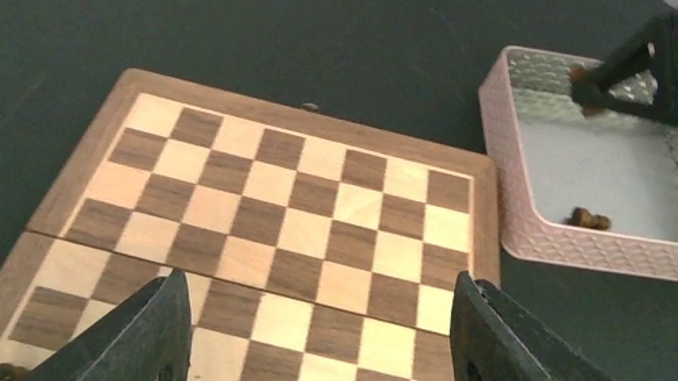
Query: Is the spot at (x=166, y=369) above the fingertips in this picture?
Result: No.
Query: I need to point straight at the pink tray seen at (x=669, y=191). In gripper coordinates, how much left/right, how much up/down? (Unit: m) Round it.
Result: Right 0.28 m; down 0.17 m.
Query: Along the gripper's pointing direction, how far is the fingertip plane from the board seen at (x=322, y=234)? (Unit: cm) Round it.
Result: 20 cm.
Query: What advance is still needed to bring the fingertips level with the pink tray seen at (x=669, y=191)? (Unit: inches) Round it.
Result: 12 in.
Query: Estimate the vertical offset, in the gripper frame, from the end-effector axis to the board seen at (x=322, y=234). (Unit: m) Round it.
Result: Down 0.14 m.
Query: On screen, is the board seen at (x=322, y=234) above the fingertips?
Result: Yes.
